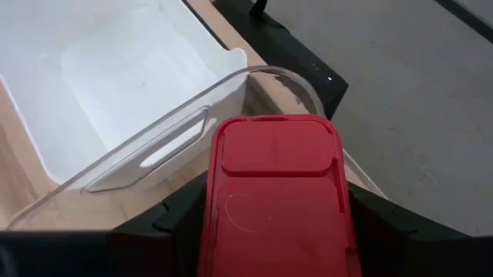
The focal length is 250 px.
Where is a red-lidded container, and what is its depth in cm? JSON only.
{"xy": [273, 191], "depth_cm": 8.0}
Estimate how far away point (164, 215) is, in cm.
6.6
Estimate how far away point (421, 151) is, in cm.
111.0
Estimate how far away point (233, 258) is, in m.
0.071
